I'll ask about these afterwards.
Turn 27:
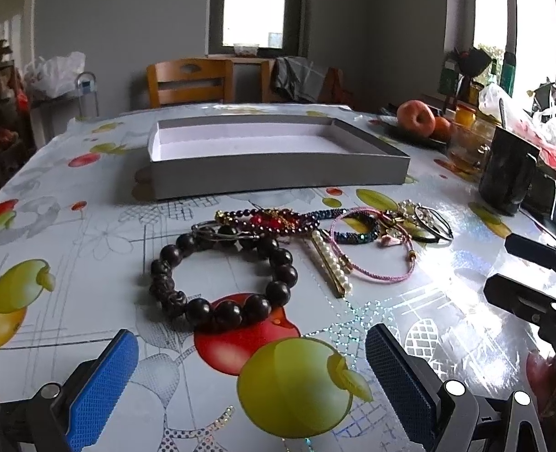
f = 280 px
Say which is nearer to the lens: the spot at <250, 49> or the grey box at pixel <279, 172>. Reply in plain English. The grey box at pixel <279, 172> is closer to the camera.
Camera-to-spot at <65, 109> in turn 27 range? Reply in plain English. Depth: 40.1 inches.
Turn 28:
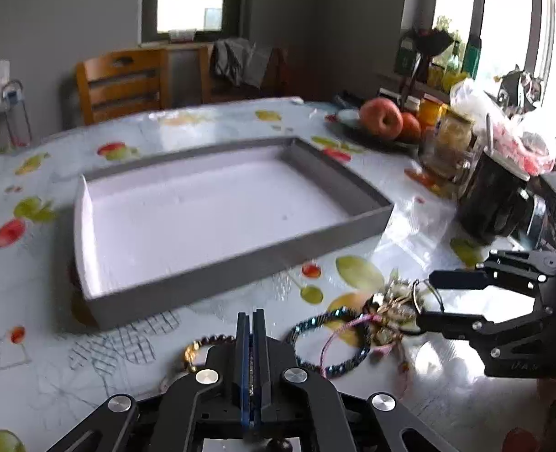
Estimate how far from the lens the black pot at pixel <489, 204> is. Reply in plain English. The depth is 11.8 inches.
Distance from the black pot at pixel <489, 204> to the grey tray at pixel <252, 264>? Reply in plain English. My estimate is 12.8 inches.
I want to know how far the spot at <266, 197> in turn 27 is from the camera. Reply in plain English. That's 10.1 inches.
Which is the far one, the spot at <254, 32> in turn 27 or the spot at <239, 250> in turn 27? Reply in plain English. The spot at <254, 32> in turn 27 is deeper.
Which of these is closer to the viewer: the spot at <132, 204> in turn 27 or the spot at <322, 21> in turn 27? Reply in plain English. The spot at <132, 204> in turn 27 sits closer.
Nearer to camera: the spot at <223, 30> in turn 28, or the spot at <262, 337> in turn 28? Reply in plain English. The closer one is the spot at <262, 337> in turn 28.
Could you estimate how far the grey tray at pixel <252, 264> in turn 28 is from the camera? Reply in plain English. Estimated at 7.9 inches.
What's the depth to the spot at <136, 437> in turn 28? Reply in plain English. 2.1 inches from the camera.
